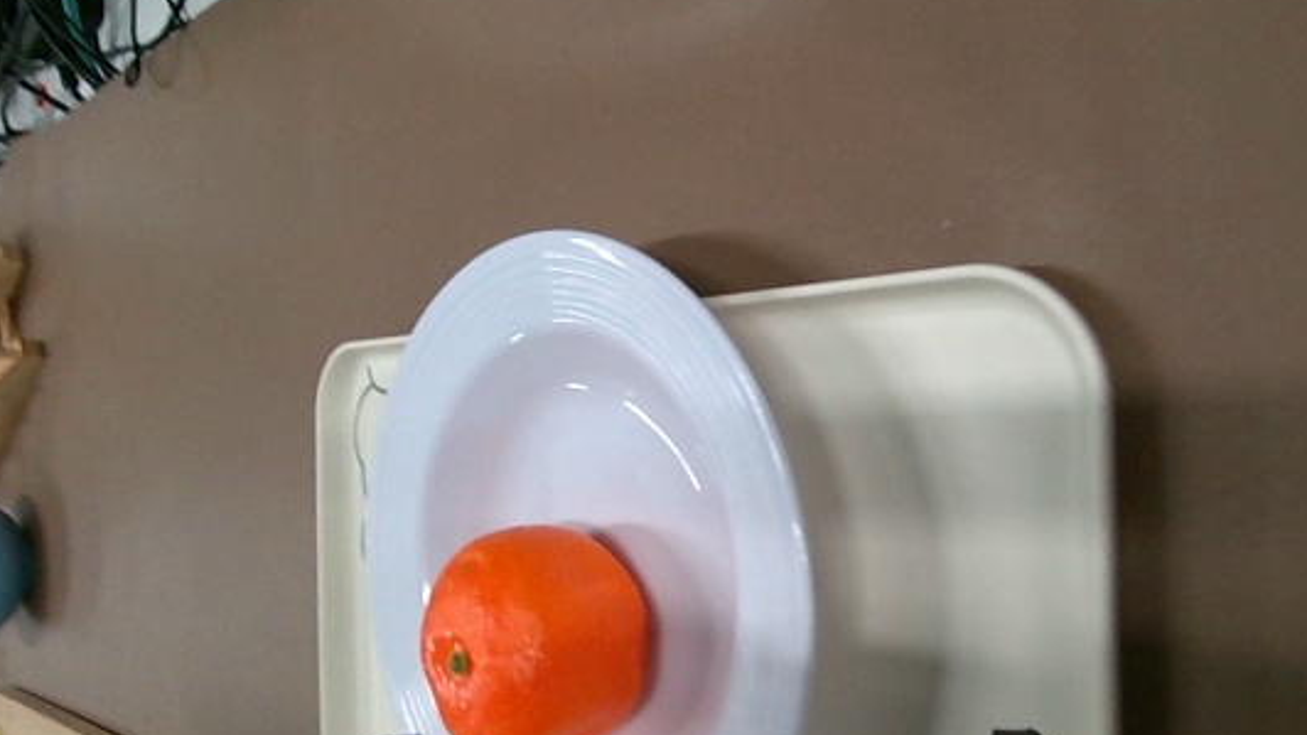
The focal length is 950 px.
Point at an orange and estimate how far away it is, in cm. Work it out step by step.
Position in the image: (536, 642)
Edges: (429, 677), (648, 604)
Span in the image = √((648 - 429)² + (677 - 604)²) = 231 px
True span ≈ 6.9 cm
Depth = focal length · true span / span in the image = 950 · 6.9 / 231 = 28.4 cm
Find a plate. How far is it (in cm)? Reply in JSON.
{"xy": [549, 369], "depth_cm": 33.3}
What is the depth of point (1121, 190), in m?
0.225
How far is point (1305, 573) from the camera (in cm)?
20.0
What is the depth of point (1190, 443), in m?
0.215
